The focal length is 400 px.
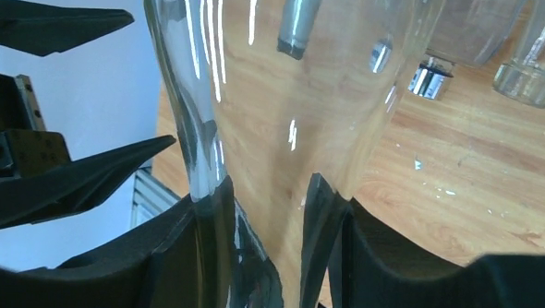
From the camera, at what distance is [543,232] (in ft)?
1.10

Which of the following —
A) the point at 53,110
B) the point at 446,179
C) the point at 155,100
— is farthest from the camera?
the point at 155,100

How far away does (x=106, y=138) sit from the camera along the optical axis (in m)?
0.73

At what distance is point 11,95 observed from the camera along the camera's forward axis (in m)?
0.27

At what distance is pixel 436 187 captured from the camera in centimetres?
39.4

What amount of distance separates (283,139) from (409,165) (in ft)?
1.10

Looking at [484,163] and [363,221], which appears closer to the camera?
[363,221]

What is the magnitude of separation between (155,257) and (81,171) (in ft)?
0.61

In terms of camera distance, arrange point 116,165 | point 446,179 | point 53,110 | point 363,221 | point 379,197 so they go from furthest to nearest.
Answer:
point 53,110 → point 379,197 → point 446,179 → point 116,165 → point 363,221

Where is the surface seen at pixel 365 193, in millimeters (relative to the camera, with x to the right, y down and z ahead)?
(106, 44, 451)

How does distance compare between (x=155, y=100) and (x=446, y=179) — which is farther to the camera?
(x=155, y=100)

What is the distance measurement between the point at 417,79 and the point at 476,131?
9.9 cm

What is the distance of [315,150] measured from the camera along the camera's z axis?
106mm

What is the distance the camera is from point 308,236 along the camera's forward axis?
109 millimetres

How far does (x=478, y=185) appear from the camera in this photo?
0.36 meters

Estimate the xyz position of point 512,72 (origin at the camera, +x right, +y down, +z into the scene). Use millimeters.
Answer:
(131, -45, 209)

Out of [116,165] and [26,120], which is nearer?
[116,165]

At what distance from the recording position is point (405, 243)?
0.09 m

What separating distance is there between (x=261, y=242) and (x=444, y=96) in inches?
12.77

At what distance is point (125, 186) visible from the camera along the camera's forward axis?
812 millimetres

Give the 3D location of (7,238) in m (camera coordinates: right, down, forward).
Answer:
(-0.436, 0.139, 0.676)

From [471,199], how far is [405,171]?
7.0 cm

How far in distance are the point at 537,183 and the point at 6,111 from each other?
411mm
